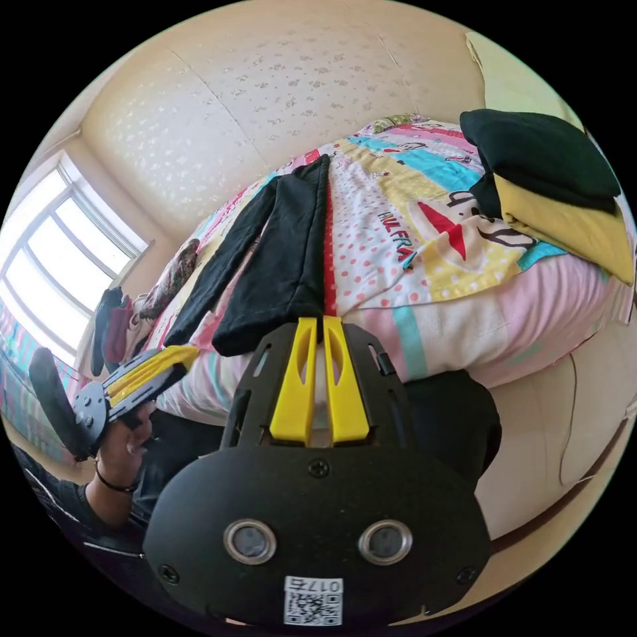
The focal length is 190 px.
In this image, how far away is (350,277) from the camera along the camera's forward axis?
208mm

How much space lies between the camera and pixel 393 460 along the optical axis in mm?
45

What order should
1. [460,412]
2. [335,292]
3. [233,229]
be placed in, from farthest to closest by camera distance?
1. [233,229]
2. [335,292]
3. [460,412]

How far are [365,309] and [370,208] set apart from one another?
0.219 metres

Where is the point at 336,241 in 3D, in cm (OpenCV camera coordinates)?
(3.0, -12.5, 26.3)

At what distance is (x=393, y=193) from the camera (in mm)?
291

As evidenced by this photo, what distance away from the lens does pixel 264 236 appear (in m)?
0.381

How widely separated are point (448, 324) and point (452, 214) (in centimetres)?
17.7

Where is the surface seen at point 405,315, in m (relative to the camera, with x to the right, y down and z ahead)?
(0.083, -0.009, 0.162)

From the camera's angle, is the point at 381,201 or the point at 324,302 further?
the point at 381,201

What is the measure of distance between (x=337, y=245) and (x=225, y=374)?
0.247 metres

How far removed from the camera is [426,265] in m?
0.169

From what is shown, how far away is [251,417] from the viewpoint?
6.2 centimetres

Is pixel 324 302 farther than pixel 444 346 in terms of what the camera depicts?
Yes

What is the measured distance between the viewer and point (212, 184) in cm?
127.6

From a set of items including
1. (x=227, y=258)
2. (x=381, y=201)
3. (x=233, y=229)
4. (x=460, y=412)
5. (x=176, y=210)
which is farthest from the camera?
(x=176, y=210)

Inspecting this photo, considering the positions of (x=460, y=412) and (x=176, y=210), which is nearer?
(x=460, y=412)

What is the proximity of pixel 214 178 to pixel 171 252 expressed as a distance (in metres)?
0.929

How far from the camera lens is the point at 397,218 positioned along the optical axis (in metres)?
0.231

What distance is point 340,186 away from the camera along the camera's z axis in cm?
41.4

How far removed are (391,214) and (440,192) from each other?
12.9 centimetres

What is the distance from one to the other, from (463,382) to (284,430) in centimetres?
18.0

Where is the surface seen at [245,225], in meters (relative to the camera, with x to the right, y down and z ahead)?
(-0.236, -0.331, 0.543)
